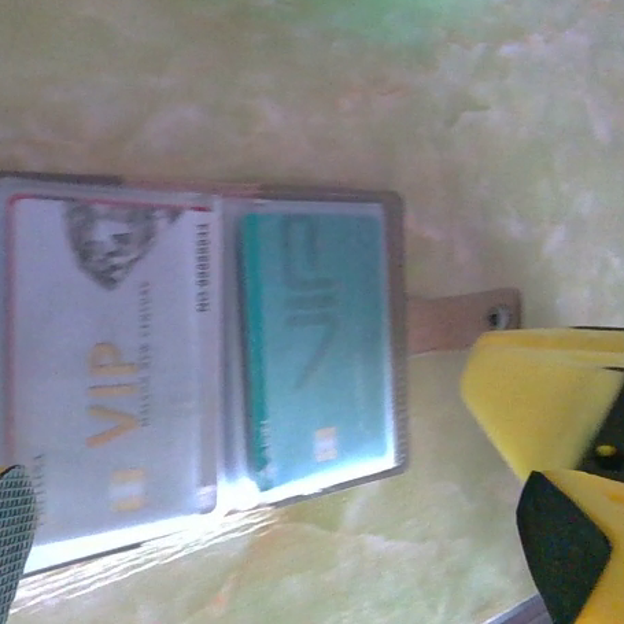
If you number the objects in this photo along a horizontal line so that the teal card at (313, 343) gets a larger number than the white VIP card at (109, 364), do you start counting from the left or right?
Left
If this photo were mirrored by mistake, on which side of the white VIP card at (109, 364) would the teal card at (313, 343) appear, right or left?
Left
